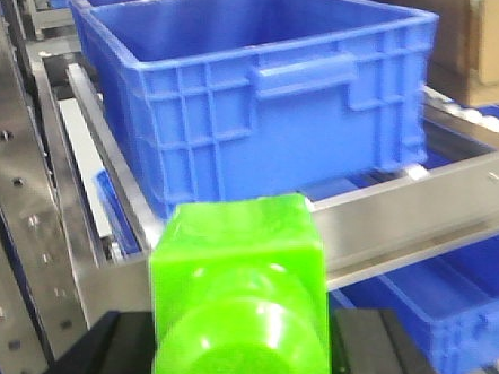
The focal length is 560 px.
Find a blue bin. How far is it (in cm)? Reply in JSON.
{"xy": [264, 89], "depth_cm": 52.4}
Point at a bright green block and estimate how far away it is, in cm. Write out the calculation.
Pixel: (242, 371)
Edges: (158, 343), (327, 338)
Apparent size = √((327 − 158)² + (343 − 338)²) = 169 px
Real size ≈ 2.8 cm
Distance from the camera = focal length × real size ÷ apparent size = 560 × 2.8 ÷ 169 = 9.3 cm
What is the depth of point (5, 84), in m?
0.502
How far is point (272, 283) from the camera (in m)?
0.097
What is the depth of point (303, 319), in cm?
9.3
